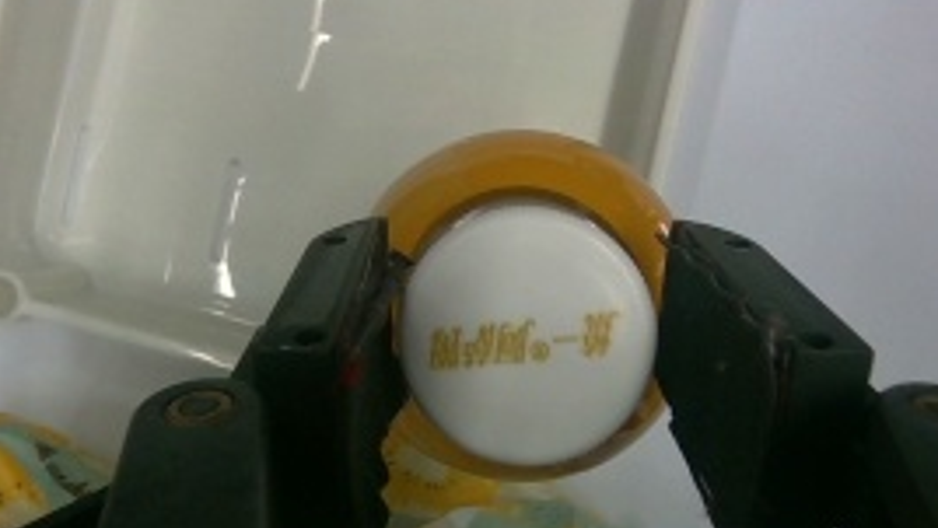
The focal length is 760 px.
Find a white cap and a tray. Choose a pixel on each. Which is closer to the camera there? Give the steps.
White cap: pixel (526, 305), depth ≈ 9.6 cm
Tray: pixel (292, 8), depth ≈ 25.4 cm
Comparison: 9.6 < 25.4
Answer: white cap
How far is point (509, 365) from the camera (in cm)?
9.7
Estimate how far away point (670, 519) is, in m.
0.251
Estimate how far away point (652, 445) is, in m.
0.251
